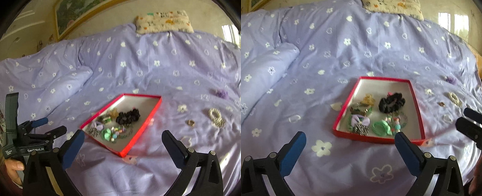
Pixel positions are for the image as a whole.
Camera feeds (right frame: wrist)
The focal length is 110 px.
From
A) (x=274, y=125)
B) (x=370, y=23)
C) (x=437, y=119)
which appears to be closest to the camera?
(x=274, y=125)

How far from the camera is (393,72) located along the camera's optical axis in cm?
49.7

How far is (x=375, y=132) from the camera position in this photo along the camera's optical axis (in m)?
0.242

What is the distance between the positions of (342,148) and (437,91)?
436mm

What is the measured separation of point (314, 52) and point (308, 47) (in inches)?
2.84

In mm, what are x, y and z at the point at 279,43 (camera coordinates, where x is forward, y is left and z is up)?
(531, 596, 419)

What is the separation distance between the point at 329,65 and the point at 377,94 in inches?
12.52

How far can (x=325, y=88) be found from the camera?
396mm

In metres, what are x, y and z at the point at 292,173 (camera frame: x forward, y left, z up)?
(0.142, 0.140, -0.159)

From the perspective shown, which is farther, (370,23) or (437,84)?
(370,23)

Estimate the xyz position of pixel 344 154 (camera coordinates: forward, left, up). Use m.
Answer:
(0.188, 0.032, -0.113)

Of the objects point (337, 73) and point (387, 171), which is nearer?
point (387, 171)

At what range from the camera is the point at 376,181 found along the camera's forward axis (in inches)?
5.46

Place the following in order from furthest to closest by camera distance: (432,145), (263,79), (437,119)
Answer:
(263,79) → (437,119) → (432,145)

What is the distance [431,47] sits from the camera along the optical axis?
537mm

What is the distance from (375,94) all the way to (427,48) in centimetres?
53.8

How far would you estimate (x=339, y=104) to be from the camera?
1.078ft

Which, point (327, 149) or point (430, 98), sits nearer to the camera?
point (327, 149)

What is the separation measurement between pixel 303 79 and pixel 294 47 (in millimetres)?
318

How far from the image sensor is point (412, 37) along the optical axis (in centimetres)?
55.9

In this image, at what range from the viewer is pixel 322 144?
20.3 centimetres

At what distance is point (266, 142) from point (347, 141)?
0.230m

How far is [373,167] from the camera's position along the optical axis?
157 mm
